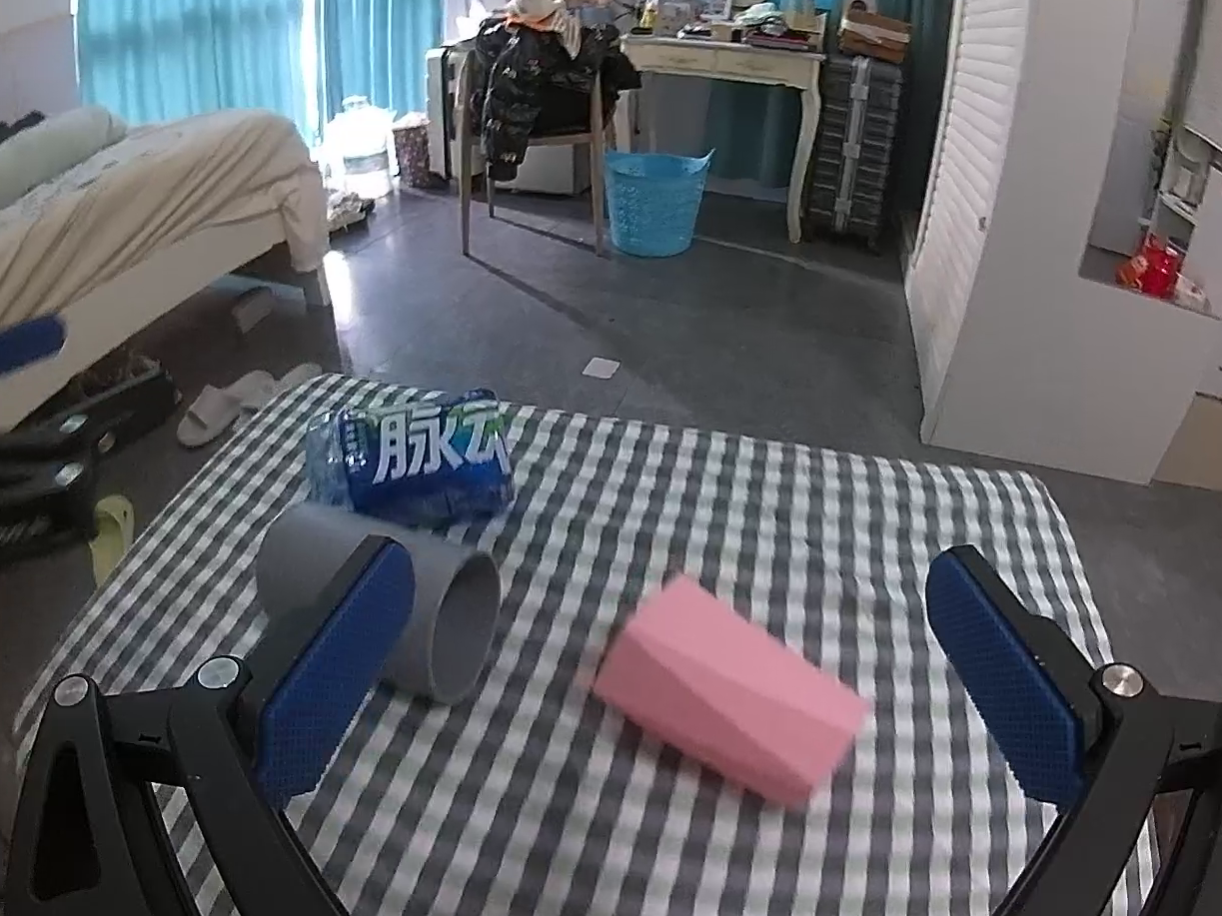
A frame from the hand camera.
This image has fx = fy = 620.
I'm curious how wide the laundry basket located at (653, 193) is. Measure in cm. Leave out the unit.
29.7
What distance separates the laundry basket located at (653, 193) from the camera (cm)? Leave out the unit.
188.4
